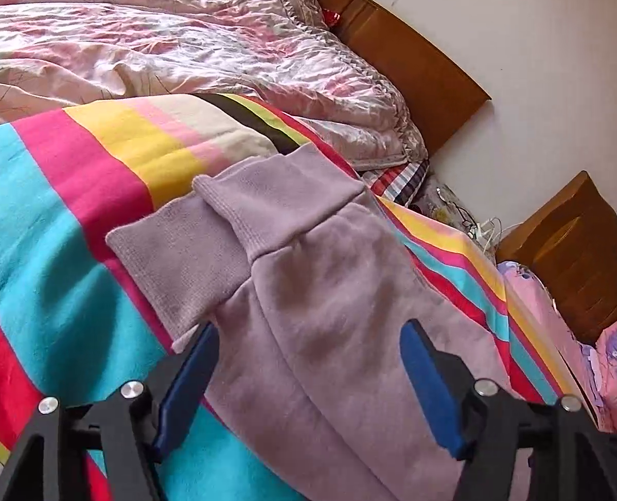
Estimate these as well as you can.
lens-to-point at <486, 203> distance (cm)	148.2
the point at <410, 399> ↔ the point at <183, 329> distance (cm)	14.5
sensor-to-point at <240, 149> distance (cm)	22.6
distance camera to the point at <183, 329> (cm)	13.4
the point at <410, 399> range from camera (cm)	18.1
estimated depth of the point at <550, 105> (cm)	109.2
distance from camera to the point at <497, 333> (cm)	38.1
